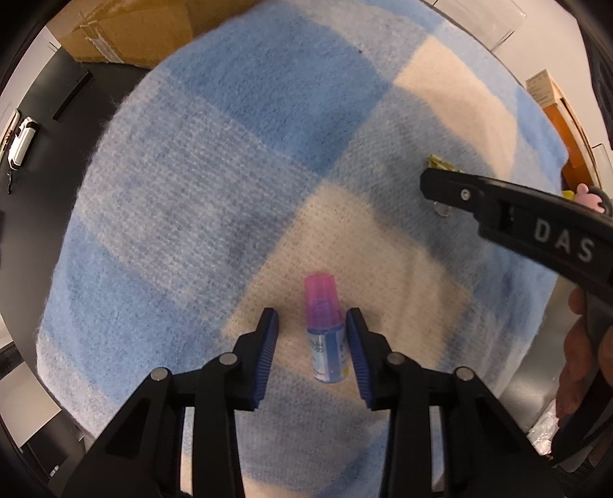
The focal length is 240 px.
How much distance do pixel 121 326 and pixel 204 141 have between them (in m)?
0.117

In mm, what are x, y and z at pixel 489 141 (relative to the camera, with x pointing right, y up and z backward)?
(151, 95, -140)

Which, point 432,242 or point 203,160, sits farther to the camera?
point 432,242

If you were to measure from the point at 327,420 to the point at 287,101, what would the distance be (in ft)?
0.632

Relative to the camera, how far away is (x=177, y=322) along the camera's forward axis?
0.108m

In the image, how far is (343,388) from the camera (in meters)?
0.123

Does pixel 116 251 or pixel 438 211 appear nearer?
pixel 116 251

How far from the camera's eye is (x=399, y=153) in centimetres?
12.7

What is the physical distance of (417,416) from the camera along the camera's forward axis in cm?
4.9

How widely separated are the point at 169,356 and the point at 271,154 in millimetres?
126

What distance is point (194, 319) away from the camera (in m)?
0.110

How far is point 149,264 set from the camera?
0.105 metres

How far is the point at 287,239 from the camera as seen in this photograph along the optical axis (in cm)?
11.9

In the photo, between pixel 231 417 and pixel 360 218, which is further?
pixel 360 218

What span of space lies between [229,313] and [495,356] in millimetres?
208

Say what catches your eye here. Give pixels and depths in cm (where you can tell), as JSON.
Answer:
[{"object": "pink toy", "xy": [588, 195]}, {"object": "pink cap", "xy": [322, 298], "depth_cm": 11.2}, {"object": "orange box", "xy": [566, 126]}, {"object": "cardboard box", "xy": [130, 30]}]

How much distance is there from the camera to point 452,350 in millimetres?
134

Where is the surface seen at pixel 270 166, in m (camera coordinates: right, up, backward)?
(-0.021, 0.045, -0.115)
